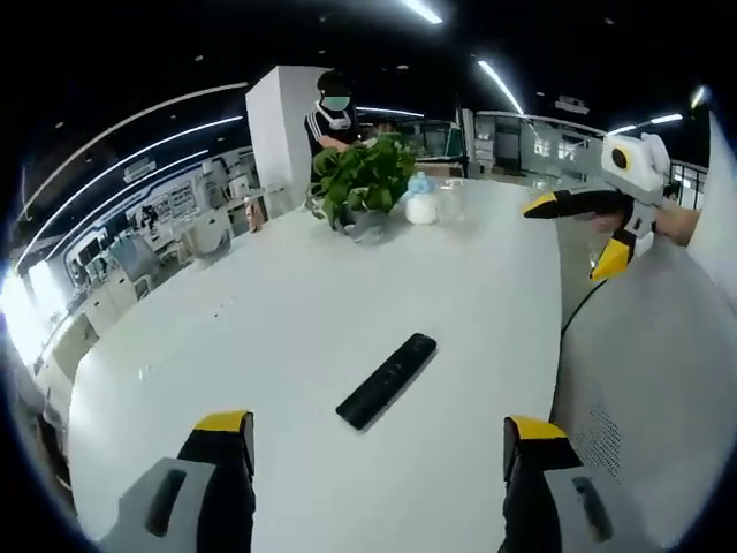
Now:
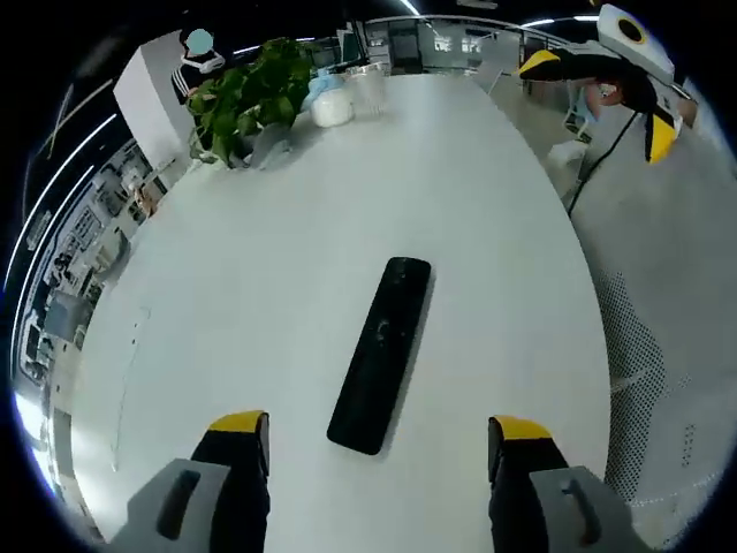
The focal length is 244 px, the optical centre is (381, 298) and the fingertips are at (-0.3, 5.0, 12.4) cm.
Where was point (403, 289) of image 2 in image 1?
[415, 351]
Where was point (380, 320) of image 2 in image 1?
[395, 364]
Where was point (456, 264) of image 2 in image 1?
[458, 345]
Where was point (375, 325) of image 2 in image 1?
[391, 364]
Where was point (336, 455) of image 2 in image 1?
[336, 424]
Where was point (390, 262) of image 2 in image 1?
[414, 335]
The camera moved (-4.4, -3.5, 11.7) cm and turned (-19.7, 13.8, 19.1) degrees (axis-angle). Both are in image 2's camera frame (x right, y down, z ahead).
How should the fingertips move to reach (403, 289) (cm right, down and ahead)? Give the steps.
Match in image 1: (415, 351)
Lens distortion: small
Corrected for the turn = (415, 351) rotated by (19.7, -13.8, -19.1) degrees = (358, 263)
Shift in x = 358 - 403 = -45 px
Pixels from centre = 358 - 381 = -23 px
Depth = (focal length * move right - pixels from centre * move ahead) / shift = (244 * (-4.4) - (-23) * 11.7) / (-45) = (-1073.6 - (-269.1)) / (-45) = -804.5 / (-45) = 17.9 cm
Right of the camera = (x - centre x) * depth / focal length = (403 - 381) * 17.9 / 244 = 1.6 cm
Down from the camera = (y - centre y) * depth / focal length = (289 - 298) * 17.9 / 244 = -0.7 cm
Offset = (right, down, depth) - fingertips = (1.6, -0.7, 17.9) - (-0.3, 5.0, 12.4) = (1.9, -5.7, 5.5) cm
Is that point where the fingertips would close? no
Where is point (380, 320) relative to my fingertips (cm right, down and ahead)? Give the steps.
Match in image 1: (395, 364)
Lens distortion: small
Corrected for the turn = (395, 364) rotated by (19.7, -13.8, -19.1) degrees = (343, 282)
Shift in y = 282 - 320 = -38 px
Pixels from centre = 282 - 298 = -16 px
Depth = (focal length * move down - pixels from centre * move ahead) / shift = (244 * (-3.5) - (-16) * 11.7) / (-38) = (-854 - (-187.2)) / (-38) = -666.8 / (-38) = 17.5 cm
Right of the camera = (x - centre x) * depth / focal length = (380 - 381) * 17.5 / 244 = -0.1 cm
Down from the camera = (y - centre y) * depth / focal length = (320 - 298) * 17.5 / 244 = 1.6 cm
Offset = (right, down, depth) - fingertips = (-0.1, 1.6, 17.5) - (-0.3, 5.0, 12.4) = (0.2, -3.4, 5.1) cm
Is that point where the fingertips would close? no
